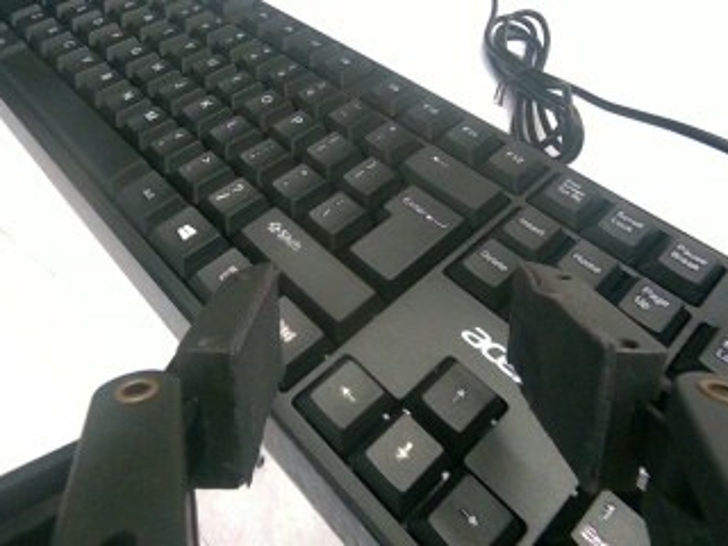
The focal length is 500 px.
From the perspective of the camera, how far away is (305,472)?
11.9 centimetres

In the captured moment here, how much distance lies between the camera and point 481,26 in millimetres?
271

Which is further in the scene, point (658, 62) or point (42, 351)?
point (658, 62)

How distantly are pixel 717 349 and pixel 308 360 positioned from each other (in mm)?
103

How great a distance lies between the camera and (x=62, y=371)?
143 millimetres

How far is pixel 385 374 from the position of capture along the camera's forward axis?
0.415 ft

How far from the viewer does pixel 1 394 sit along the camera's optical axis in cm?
13.8

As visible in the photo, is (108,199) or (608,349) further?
(108,199)

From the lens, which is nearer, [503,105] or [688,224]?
[688,224]

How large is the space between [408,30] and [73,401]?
0.236m

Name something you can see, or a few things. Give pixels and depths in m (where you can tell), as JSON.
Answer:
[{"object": "cable", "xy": [535, 94]}, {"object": "keyboard", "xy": [214, 126], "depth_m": 0.184}]

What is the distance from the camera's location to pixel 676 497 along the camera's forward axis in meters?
0.062

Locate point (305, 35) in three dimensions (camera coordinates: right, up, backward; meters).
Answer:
(-0.026, 0.107, -0.221)

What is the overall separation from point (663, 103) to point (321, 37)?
0.520ft

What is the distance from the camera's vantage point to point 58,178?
19.0 centimetres

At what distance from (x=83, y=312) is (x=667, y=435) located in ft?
0.519

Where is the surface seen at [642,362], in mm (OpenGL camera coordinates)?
(38, -12, -67)

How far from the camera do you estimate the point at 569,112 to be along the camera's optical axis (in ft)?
0.596
